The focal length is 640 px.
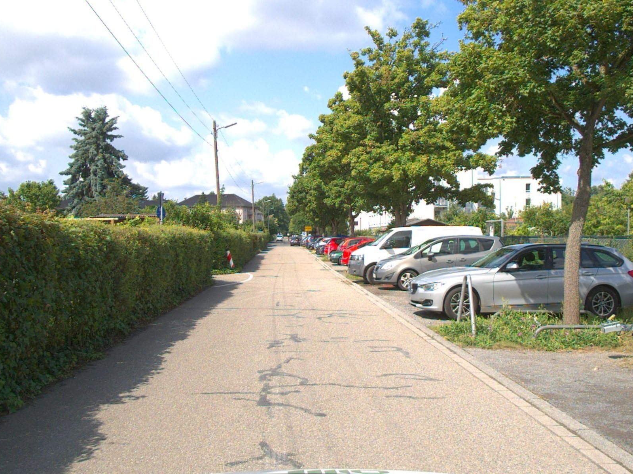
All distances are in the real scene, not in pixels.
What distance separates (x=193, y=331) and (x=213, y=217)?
19.7 m

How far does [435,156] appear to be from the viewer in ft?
72.4

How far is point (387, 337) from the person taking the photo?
33.1 feet

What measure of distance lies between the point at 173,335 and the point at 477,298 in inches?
228

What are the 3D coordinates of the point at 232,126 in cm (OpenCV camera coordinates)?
(-454, -575, 3458)

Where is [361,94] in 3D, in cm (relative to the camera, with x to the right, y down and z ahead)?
(169, -506, 2383)

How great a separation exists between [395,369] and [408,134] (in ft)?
51.5

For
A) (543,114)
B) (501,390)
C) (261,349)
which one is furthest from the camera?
(543,114)

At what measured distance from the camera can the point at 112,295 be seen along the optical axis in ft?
29.5

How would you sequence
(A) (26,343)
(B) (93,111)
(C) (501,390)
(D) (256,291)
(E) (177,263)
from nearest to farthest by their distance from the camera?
(A) (26,343) < (C) (501,390) < (E) (177,263) < (D) (256,291) < (B) (93,111)

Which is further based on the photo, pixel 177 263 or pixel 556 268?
pixel 177 263

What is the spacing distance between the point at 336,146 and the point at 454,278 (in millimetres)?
11987

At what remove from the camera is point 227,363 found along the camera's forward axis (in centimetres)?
780

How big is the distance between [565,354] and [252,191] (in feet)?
213

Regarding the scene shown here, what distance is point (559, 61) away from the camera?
876 cm

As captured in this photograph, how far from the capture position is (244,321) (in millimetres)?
11747

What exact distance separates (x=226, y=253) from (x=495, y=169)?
39.5 feet

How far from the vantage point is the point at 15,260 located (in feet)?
19.1

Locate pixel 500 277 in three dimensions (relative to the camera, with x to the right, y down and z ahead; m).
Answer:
(3.52, 0.74, 12.30)

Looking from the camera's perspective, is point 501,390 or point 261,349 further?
point 261,349

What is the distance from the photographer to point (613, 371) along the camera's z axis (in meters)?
7.43

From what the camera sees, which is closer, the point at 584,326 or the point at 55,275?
the point at 55,275

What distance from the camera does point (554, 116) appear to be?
11724 mm
